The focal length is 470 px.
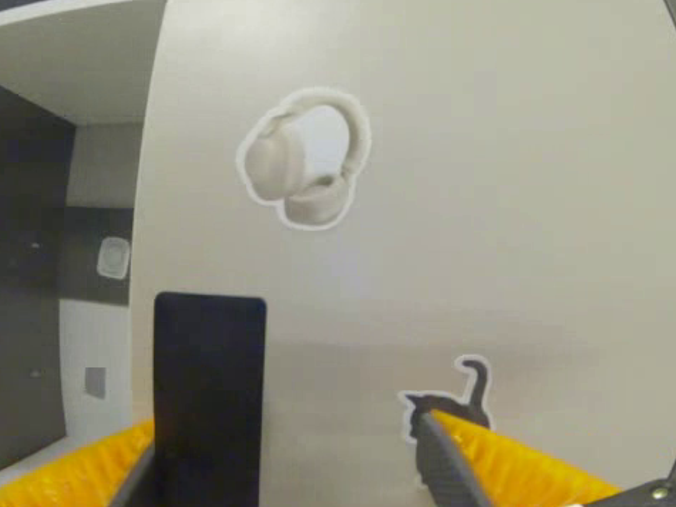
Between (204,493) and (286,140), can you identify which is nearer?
(204,493)

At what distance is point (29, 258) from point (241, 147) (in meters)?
0.380

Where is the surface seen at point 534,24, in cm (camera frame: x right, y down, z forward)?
(9.0, -11.1, 16.4)

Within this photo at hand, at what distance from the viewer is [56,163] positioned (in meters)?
0.428

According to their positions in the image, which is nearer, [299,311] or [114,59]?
[299,311]

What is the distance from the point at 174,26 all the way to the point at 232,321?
13.4cm

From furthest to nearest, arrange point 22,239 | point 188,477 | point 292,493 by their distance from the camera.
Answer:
point 22,239, point 292,493, point 188,477

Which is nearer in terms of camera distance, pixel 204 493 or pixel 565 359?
pixel 204 493

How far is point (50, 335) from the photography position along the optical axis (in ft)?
1.446

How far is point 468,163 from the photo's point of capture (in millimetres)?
160

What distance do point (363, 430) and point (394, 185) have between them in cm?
10.0

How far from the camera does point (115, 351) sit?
46.2cm

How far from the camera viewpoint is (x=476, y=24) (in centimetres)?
16.2

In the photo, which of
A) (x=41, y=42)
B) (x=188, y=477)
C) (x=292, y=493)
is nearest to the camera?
(x=188, y=477)

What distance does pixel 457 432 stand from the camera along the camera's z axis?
0.439 ft

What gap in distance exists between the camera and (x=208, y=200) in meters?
0.153

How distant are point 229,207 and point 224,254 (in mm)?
19

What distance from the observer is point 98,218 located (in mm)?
459

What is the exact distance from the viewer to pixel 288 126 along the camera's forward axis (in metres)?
0.156

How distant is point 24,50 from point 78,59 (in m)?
0.047

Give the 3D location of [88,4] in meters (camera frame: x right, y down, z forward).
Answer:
(-0.152, -0.175, 0.213)

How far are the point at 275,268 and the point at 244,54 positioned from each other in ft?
0.304

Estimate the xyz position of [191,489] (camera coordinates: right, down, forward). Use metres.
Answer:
(-0.042, 0.082, 0.117)
